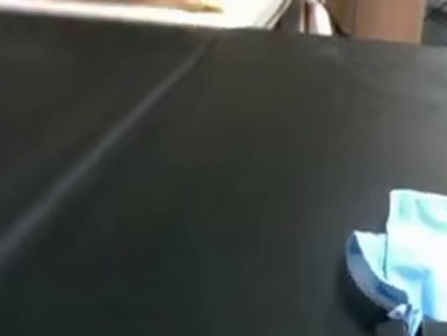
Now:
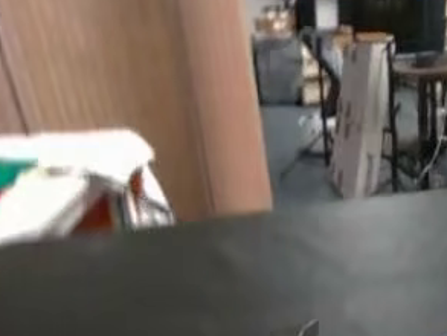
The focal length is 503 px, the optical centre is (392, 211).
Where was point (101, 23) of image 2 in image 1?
out of view
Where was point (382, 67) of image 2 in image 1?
out of view
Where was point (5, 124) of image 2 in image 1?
out of view
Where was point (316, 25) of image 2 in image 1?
out of view
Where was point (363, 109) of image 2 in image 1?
out of view
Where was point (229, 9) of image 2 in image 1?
out of view
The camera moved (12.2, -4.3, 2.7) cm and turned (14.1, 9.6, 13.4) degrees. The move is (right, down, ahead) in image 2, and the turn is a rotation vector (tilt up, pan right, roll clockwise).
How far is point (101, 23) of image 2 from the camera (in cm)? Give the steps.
In image 1: out of view, so can't triangulate
Depth by eye ≈ 149.8 cm
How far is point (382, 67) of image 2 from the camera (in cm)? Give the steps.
In image 1: out of view, so can't triangulate
Depth by eye ≈ 235.3 cm
